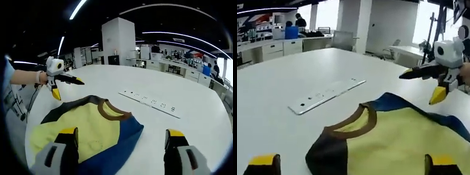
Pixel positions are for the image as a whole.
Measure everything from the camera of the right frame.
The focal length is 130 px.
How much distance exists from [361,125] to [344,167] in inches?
4.37

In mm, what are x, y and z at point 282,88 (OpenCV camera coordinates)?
(-232, -3, 374)

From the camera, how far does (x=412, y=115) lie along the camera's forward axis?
0.939ft

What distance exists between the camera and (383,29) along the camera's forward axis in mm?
4687

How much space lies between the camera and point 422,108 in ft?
1.179

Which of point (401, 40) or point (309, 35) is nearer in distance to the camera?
point (309, 35)

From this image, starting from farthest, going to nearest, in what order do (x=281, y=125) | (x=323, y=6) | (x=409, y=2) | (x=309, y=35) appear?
(x=323, y=6) > (x=409, y=2) > (x=309, y=35) > (x=281, y=125)

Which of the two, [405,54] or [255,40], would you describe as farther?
[255,40]

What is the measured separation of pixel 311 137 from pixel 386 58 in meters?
3.158

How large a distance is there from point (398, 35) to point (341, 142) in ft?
16.705

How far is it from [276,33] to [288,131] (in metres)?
2.826

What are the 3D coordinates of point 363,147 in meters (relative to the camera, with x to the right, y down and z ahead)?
(0.017, 0.100, 0.199)

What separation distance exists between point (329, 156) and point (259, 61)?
2460 mm

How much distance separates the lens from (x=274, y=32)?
2.218 m

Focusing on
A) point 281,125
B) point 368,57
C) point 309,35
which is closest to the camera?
point 281,125

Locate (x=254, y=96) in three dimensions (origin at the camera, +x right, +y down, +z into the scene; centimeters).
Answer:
(-31.1, 1.6, 31.1)

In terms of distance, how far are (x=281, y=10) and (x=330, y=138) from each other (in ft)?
25.656

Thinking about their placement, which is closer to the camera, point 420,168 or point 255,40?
point 420,168

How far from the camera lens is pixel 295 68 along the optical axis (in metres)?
0.559

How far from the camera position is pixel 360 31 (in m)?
4.224

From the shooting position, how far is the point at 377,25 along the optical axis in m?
4.762

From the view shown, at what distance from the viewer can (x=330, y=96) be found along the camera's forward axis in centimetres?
35.9

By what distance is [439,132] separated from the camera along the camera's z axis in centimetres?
23.4
